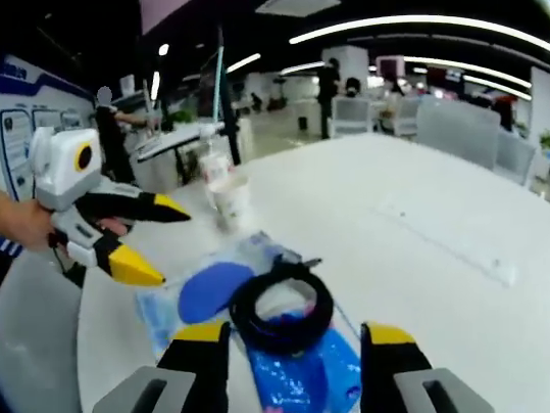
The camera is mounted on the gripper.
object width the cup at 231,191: 57 mm
